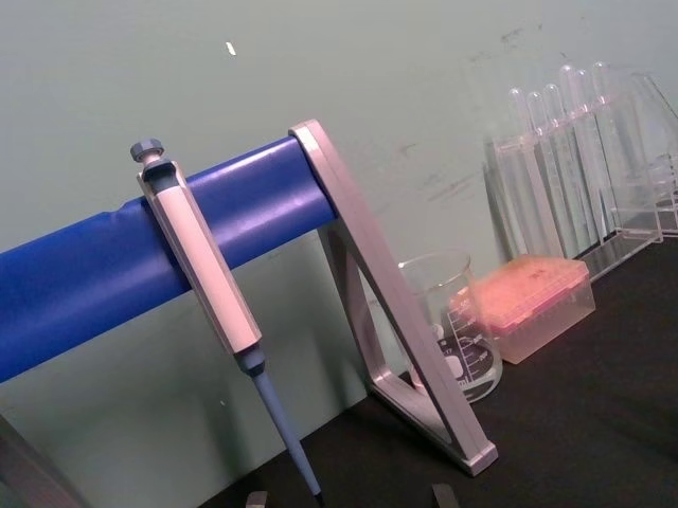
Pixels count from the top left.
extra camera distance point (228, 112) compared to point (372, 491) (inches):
3
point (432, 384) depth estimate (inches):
13
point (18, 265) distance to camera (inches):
9
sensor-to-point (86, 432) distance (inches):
15
